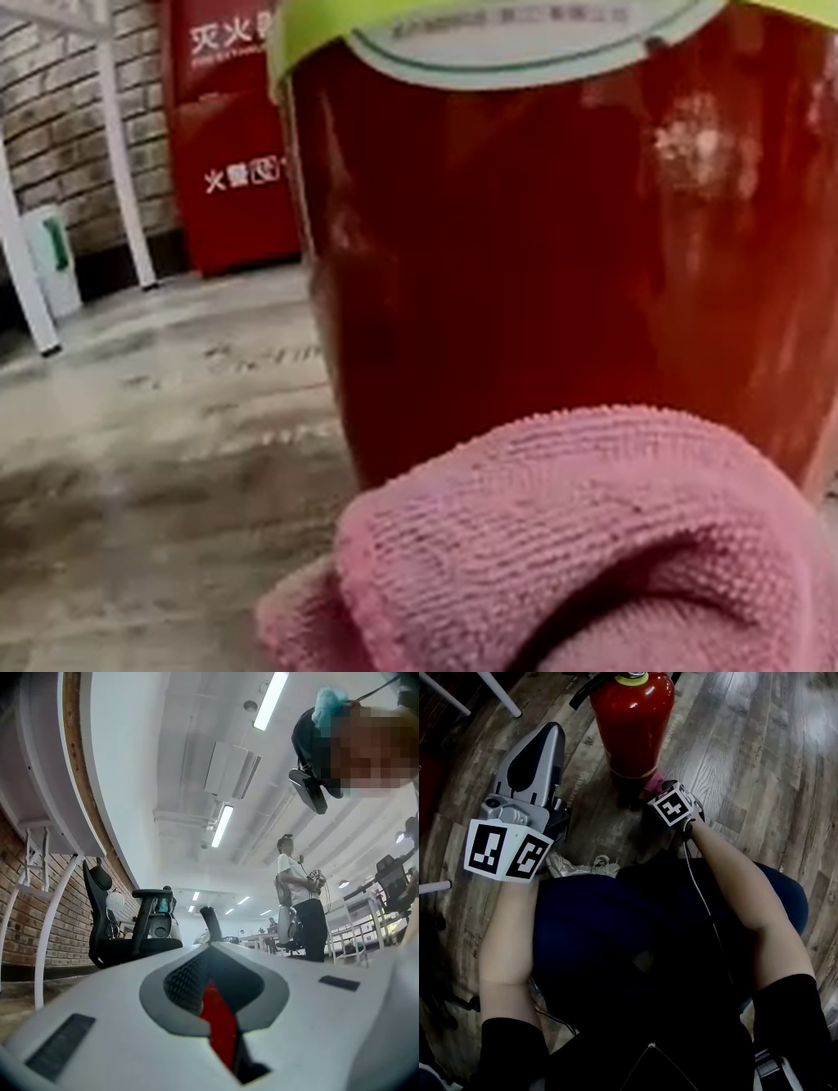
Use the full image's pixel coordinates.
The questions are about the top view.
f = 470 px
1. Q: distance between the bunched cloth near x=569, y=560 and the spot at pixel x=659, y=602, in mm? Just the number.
18
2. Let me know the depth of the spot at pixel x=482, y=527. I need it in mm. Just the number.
71
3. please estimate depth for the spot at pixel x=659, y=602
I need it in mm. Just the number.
60
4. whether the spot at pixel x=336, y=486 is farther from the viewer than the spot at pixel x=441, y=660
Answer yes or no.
Yes
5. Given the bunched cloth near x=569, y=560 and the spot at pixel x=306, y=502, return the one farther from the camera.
spot at pixel x=306, y=502
